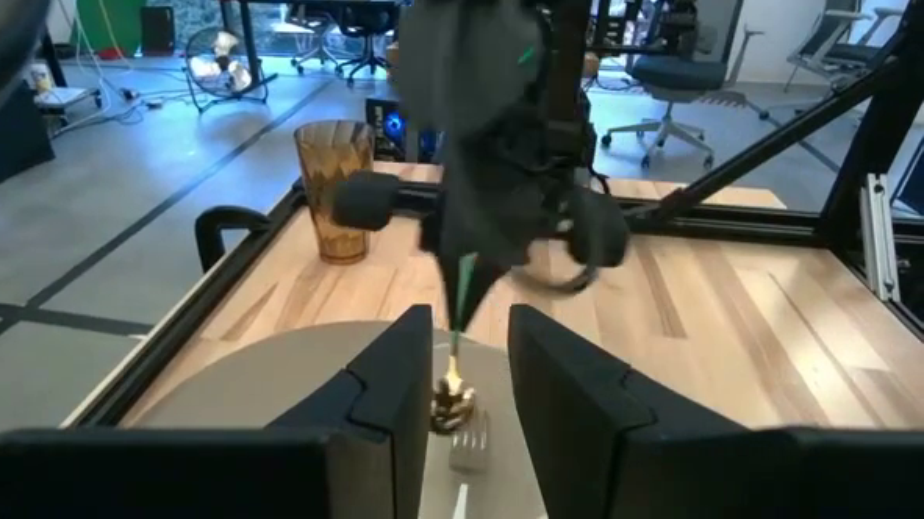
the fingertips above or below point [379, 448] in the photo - above
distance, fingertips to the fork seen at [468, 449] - 31cm
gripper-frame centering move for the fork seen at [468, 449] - right 2cm / down 22cm
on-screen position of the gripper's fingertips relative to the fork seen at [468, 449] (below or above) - above
